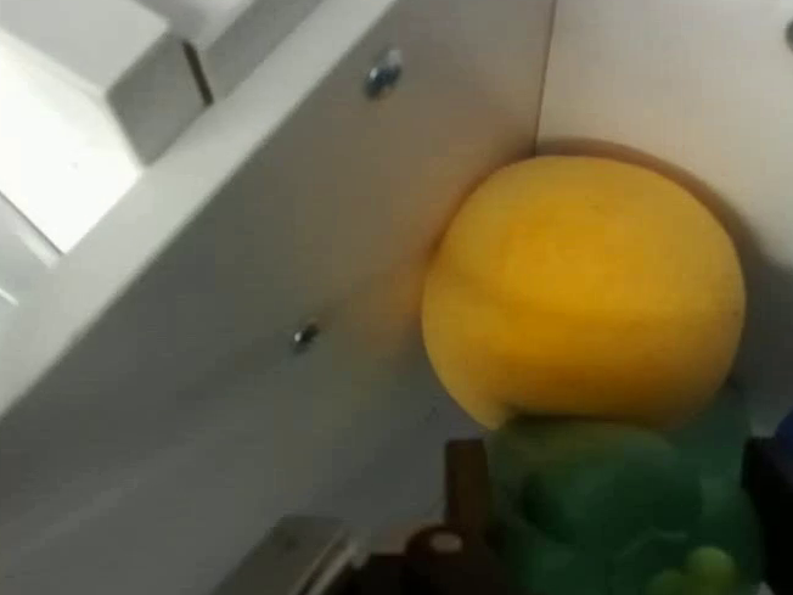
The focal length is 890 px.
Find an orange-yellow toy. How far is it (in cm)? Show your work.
Position in the image: (584, 282)
Edges: (425, 292), (743, 292)
Span in pixels = 743 − 425 = 318 px
Actual span ≈ 6.0 cm
Depth = focal length × actual span ÷ span in pixels = 890 × 6.0 ÷ 318 = 16.8 cm
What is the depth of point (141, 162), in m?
0.111
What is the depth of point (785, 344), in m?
0.202
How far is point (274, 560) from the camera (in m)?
0.117
